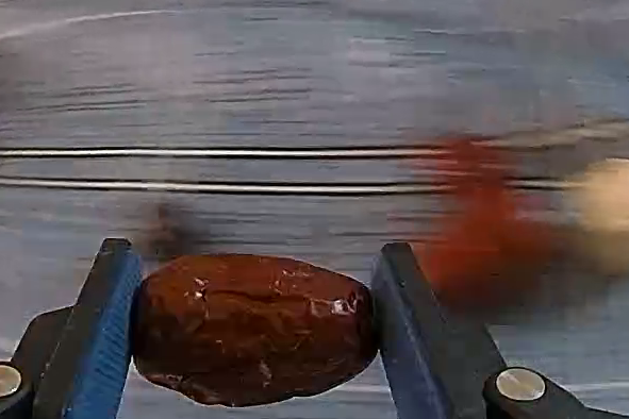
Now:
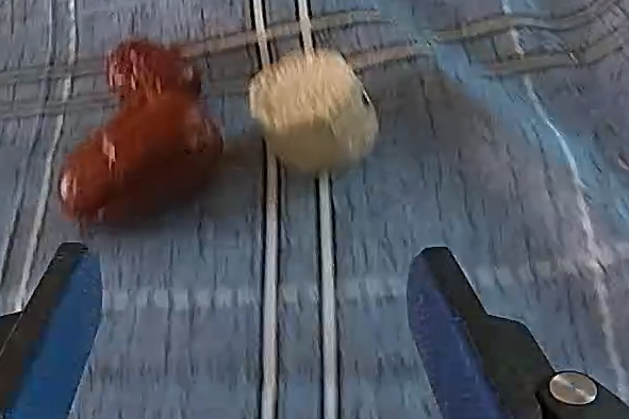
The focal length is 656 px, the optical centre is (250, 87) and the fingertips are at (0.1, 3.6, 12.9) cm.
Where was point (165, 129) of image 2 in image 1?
[491, 225]
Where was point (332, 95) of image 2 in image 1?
out of view
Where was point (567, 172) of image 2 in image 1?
out of view
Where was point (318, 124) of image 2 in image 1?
out of view
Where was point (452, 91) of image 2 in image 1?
out of view
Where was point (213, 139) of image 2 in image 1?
[532, 238]
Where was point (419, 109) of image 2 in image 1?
out of view
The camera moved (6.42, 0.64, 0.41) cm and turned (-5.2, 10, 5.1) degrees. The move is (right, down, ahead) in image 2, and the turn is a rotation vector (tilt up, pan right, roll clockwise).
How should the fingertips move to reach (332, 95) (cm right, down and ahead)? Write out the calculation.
Match in image 1: out of view, so can't triangulate
Estimated depth ≈ 17.1 cm
Right of the camera = (x - centre x) * depth / focal length = (332 - 250) * 17.1 / 656 = 2.1 cm
Down from the camera = (y - centre y) * depth / focal length = (95 - 87) * 17.1 / 656 = 0.2 cm
Offset = (right, down, depth) - fingertips = (2.1, 0.2, 17.1) - (0.1, 3.6, 12.9) = (2.0, -3.4, 4.2) cm
Is that point where the fingertips would close? no
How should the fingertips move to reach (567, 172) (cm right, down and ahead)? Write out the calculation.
Match in image 1: out of view, so can't triangulate
Estimated depth ≈ 15.9 cm
Right of the camera ≈ 8.4 cm
Down from the camera ≈ 2.3 cm
Offset = (right, down, depth) - fingertips = (8.4, 2.3, 15.9) - (0.1, 3.6, 12.9) = (8.3, -1.3, 3.0) cm
Is that point where the fingertips would close? no
